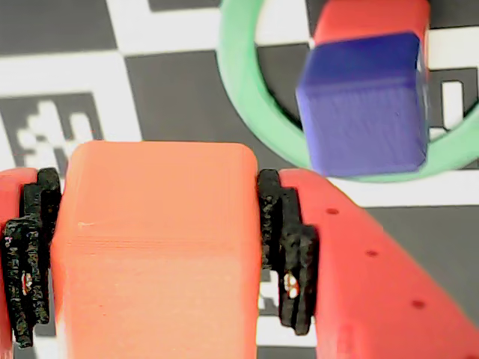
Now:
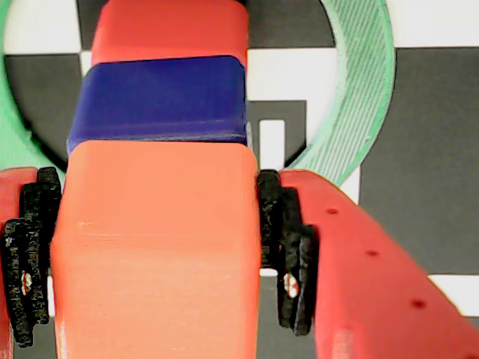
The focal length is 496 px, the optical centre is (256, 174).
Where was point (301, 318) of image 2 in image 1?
on the gripper
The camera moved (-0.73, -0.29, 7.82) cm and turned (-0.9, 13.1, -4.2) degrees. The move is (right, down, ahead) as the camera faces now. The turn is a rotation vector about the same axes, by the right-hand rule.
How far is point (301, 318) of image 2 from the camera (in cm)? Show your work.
Same point in image 1: it moves with the camera, so can't triangulate
Depth ≈ 10.4 cm
